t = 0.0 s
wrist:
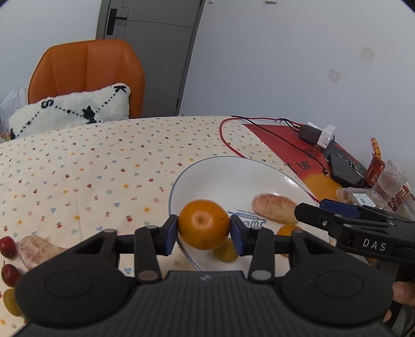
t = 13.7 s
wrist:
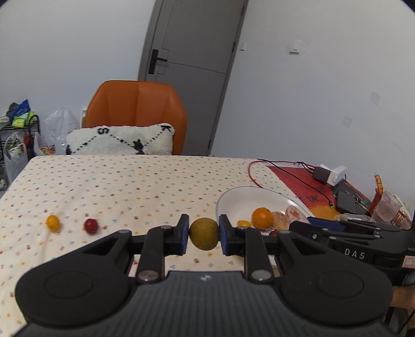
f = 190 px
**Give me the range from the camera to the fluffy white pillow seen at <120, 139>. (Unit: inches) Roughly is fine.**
28 inches

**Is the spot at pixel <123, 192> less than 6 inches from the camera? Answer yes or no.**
no

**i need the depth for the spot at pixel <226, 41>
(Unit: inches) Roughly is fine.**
62 inches

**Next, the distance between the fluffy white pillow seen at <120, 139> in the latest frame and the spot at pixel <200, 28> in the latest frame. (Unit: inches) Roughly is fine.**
57 inches

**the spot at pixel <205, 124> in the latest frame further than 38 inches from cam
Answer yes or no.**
yes

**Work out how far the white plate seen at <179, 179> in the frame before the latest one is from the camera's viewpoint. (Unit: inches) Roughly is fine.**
9 inches

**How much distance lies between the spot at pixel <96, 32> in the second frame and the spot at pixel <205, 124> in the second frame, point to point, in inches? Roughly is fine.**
58 inches

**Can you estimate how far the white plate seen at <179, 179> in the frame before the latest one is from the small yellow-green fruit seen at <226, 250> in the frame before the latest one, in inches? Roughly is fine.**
4 inches

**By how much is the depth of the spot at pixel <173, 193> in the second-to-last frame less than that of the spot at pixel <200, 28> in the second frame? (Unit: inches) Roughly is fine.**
48 inches

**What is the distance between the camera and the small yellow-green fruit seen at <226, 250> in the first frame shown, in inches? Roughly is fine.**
7 inches

